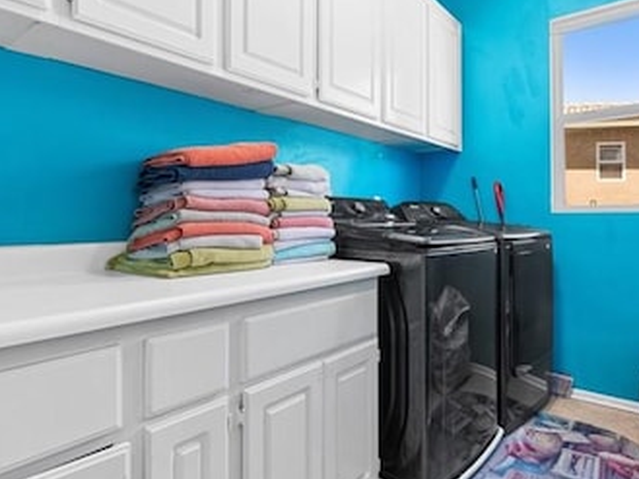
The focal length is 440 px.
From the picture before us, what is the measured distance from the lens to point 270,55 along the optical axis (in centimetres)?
146

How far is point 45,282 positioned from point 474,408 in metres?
1.56

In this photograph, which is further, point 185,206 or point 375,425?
point 375,425

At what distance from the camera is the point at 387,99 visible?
82.1 inches

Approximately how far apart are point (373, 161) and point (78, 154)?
169cm

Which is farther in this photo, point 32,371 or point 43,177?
point 43,177

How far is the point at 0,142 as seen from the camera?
1.09m

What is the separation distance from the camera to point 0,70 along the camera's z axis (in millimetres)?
1084

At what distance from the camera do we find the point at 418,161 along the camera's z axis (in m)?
3.03

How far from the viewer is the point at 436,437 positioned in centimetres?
154

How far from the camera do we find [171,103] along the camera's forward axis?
4.91 feet

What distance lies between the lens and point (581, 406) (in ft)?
7.95

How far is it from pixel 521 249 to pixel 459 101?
1137 millimetres

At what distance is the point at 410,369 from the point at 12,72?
4.86ft

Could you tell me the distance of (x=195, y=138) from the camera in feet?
5.19

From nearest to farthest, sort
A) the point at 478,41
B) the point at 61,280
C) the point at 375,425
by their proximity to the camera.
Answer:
the point at 61,280, the point at 375,425, the point at 478,41

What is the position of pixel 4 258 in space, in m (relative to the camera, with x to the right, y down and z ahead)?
(-0.83, 0.05, 1.09)

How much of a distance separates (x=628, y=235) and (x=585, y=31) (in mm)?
1137

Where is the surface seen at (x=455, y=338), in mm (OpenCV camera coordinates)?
(471, 344, 1615)

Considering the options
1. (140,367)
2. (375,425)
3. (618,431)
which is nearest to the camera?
(140,367)

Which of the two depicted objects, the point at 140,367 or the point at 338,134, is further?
the point at 338,134

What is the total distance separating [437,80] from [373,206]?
981mm

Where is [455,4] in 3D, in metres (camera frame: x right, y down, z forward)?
(0.86, -1.54, 2.83)
